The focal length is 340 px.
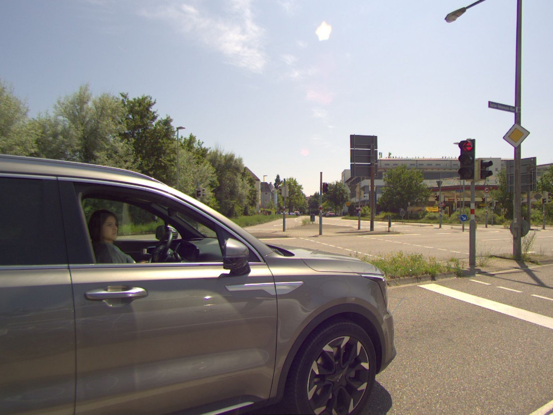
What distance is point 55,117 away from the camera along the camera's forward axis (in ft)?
70.6

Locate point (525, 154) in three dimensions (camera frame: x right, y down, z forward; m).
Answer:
(24.05, -4.88, 31.94)

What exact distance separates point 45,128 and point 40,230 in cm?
2346

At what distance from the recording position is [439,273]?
7721 millimetres

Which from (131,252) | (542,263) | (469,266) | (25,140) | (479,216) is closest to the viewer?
(131,252)

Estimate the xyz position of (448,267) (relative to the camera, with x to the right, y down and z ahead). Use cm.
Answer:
(417, 140, 808)

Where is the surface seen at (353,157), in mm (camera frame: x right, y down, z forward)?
(5602, -3500, 24662)

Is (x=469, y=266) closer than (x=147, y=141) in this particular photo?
Yes

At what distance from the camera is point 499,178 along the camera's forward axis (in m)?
50.3

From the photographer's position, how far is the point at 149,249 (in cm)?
333

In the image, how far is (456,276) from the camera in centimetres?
750

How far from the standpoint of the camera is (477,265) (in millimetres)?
8916

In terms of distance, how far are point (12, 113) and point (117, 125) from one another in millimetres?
6707

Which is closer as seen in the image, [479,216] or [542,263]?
[542,263]

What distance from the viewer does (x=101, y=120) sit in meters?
22.2

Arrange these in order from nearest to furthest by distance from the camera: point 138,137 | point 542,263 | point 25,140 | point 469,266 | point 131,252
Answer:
1. point 131,252
2. point 469,266
3. point 542,263
4. point 25,140
5. point 138,137

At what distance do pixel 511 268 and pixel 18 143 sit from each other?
22509 millimetres

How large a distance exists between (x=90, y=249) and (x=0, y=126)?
2032cm

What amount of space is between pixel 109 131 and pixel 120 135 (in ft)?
4.79

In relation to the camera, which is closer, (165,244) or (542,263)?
(165,244)

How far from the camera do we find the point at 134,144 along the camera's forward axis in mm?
25758

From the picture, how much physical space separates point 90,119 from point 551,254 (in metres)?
25.3

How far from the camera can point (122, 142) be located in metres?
22.2
